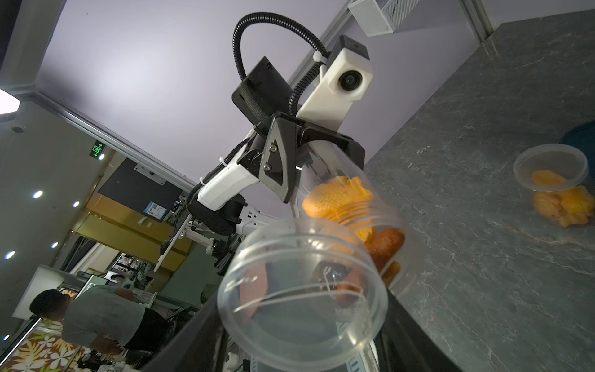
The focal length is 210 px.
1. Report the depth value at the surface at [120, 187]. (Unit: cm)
75.9 centimetres.
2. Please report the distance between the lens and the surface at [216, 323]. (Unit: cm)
8.1 centimetres.
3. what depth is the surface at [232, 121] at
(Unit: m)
0.670 metres.
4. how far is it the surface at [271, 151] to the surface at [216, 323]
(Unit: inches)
5.4 inches.
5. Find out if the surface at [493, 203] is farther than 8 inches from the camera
Yes.
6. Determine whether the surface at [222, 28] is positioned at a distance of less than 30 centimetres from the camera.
No.
